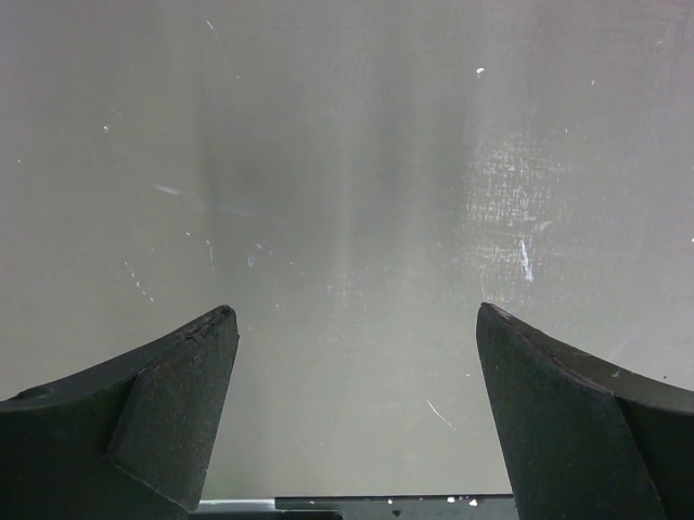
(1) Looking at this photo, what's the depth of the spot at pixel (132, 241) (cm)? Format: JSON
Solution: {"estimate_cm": 24.8}
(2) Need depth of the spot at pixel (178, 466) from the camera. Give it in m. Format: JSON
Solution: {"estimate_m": 0.101}
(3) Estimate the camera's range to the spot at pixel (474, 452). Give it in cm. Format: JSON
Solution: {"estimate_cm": 29.7}
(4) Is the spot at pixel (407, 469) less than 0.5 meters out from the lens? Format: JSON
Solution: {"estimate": true}
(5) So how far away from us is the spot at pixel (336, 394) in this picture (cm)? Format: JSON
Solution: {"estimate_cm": 28.1}
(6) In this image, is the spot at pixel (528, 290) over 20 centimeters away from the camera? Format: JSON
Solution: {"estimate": true}
